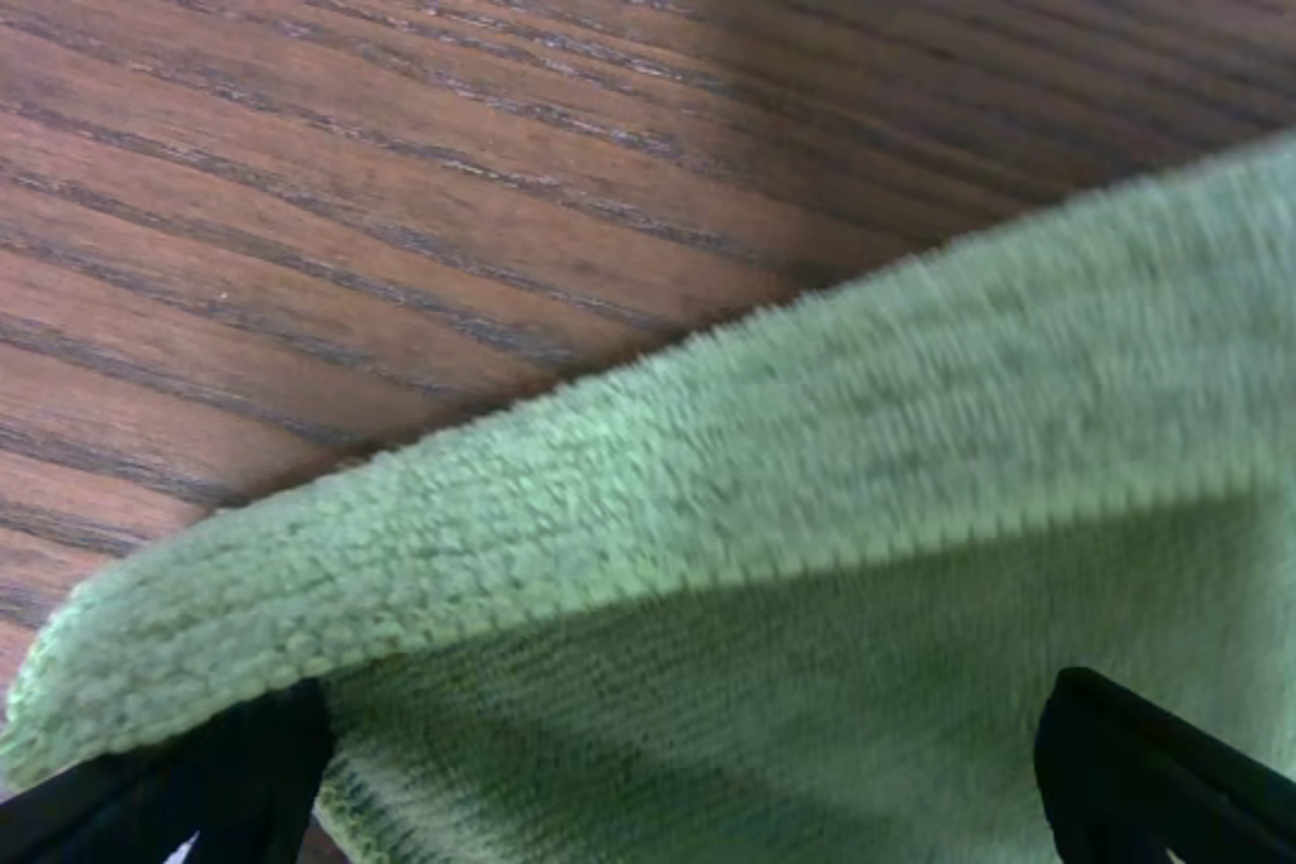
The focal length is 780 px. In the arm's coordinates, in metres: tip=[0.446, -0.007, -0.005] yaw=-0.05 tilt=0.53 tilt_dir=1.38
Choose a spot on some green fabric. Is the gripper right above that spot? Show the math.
Green fabric: pixel (694, 610)
Going straight down, the gripper lands at: (665, 695)
Gap right in the image: about 0.003 m
Gap up in the image: about 0.011 m
Image right, in the arm's axes = (cos(yaw), sin(yaw)) = (cos(-0.05), sin(-0.05)) = (0.999, -0.050)
Image up, in the arm's axes = (-sin(yaw), cos(yaw)) = (0.050, 0.999)
Move = gap right * image right + gap up * image up = 0.003 * (0.999, -0.050) + 0.011 * (0.050, 0.999) = (0.004, 0.011) m
Goal = tip + move = (0.446, -0.007) + (0.004, 0.011) = (0.450, 0.004) m
Length of the move = sqrt(0.004^2 + 0.011^2) = 0.012 m
Lined up (within 0.02 m)? 0.012 < 0.02, so yes
